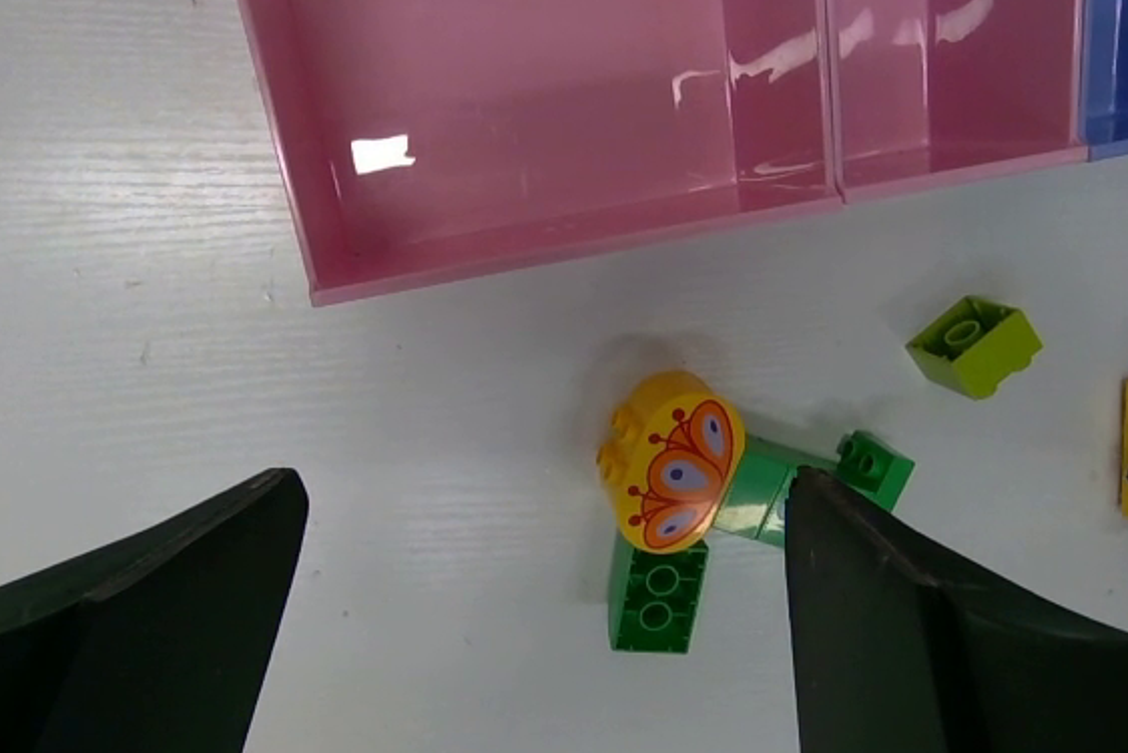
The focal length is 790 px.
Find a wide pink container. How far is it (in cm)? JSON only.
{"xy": [956, 9], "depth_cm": 27.3}
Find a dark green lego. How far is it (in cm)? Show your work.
Location: (653, 587)
Opposite edges: (611, 592), (697, 600)
Size in pixels = √((697 - 611)² + (600 - 592)²) = 86 px
Actual size ≈ 3.4 cm
Distance = focal length × actual size / size in pixels = 790 × 3.4 / 86 = 31.2 cm
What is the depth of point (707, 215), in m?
0.223
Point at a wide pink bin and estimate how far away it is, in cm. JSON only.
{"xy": [500, 89], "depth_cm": 26.8}
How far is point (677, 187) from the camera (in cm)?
28.3
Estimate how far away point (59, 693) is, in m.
0.076
